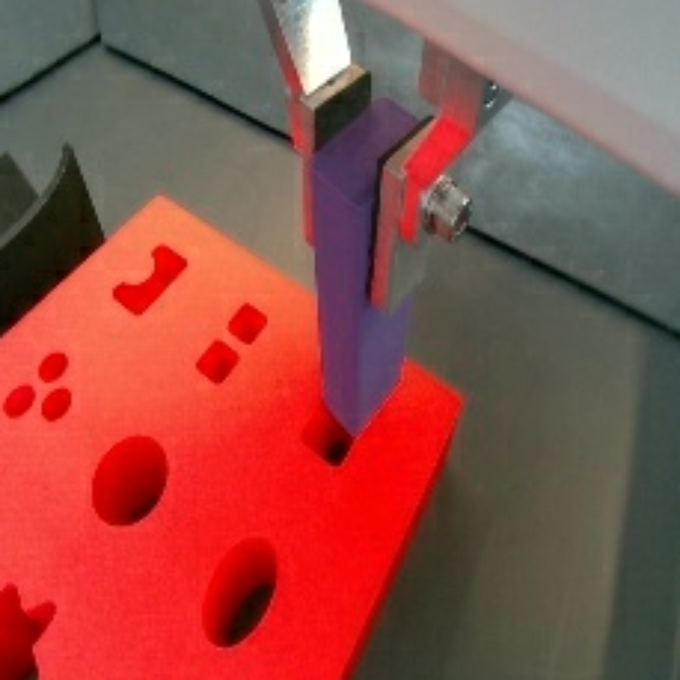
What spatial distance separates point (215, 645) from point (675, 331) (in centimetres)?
33.3

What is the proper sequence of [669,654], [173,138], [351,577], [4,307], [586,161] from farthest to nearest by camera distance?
[173,138] → [586,161] → [4,307] → [669,654] → [351,577]

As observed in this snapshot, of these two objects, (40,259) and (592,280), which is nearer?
(40,259)

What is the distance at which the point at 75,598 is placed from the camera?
188 mm

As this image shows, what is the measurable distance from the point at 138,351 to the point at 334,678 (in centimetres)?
16.0

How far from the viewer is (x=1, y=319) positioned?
29.2 centimetres

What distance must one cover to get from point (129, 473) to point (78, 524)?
0.110 feet

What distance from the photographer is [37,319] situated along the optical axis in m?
0.26

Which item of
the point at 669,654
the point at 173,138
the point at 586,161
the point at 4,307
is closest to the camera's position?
the point at 669,654

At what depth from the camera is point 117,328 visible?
258mm

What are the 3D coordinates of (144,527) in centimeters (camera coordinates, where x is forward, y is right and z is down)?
(20.4, -8.7, 6.2)

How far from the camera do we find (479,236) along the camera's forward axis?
374mm

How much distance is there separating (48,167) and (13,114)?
0.298ft

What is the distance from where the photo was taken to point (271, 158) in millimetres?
420

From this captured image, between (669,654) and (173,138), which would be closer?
(669,654)

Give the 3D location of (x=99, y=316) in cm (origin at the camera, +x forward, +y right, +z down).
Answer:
(26.2, -13.7, -1.0)

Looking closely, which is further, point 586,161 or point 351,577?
point 586,161

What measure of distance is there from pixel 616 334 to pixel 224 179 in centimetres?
32.2

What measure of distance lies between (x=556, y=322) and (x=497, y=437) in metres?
0.09

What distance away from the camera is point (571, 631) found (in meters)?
0.23

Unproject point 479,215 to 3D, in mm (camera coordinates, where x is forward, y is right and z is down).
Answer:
(371, 111, -74)

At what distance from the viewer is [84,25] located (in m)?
0.52

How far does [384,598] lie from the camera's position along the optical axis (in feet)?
0.73
